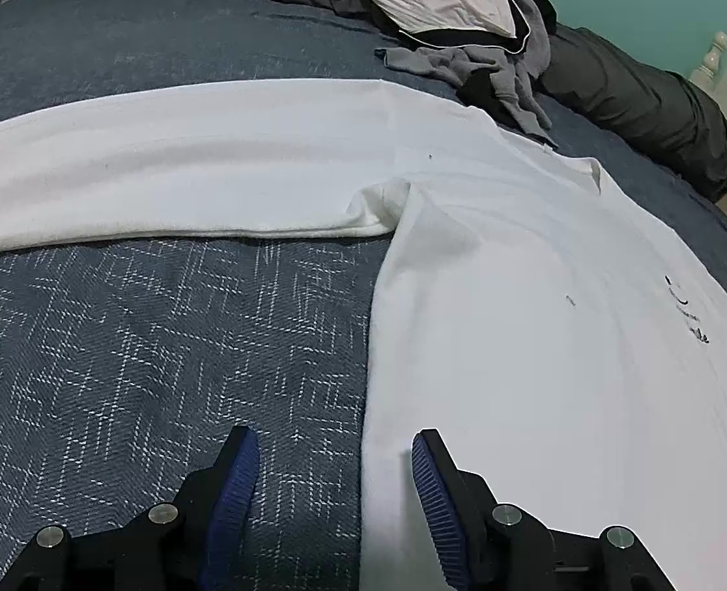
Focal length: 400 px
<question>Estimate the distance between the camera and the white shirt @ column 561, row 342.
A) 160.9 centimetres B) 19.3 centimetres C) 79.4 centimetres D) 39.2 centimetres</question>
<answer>B</answer>
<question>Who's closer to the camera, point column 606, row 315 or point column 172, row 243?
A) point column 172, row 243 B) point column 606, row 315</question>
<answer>A</answer>
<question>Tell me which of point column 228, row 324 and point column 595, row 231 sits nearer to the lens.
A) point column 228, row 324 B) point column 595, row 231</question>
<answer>A</answer>
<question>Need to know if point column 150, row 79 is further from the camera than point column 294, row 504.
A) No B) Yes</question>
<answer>B</answer>
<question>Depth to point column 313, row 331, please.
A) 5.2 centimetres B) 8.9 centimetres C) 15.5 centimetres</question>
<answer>C</answer>
